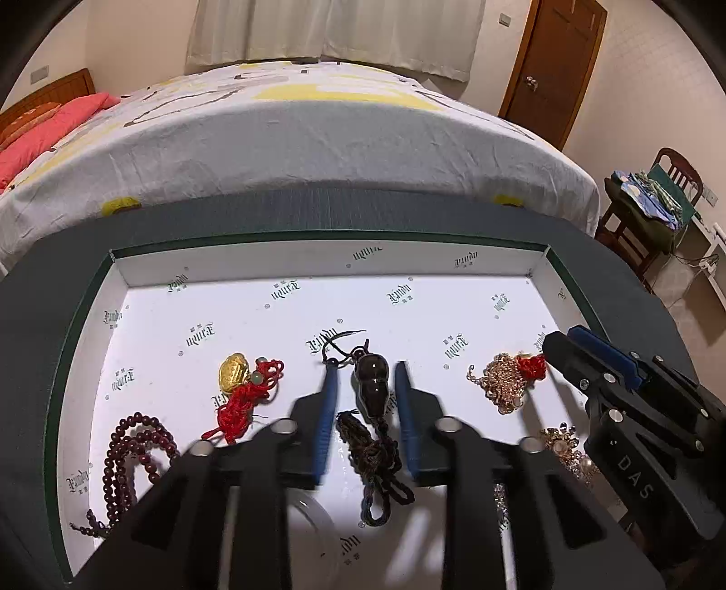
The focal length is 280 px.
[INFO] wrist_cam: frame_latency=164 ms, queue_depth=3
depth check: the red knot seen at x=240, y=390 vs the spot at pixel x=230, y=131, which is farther the spot at pixel x=230, y=131
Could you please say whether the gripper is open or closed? The gripper is open.
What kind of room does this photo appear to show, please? A bedroom
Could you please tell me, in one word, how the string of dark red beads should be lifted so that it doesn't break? Gently
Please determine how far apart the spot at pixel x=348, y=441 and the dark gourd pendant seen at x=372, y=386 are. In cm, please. 3 centimetres
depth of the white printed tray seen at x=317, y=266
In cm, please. 17 centimetres
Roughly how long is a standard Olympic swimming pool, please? About 50 metres
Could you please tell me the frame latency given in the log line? The frame latency is 164 ms.
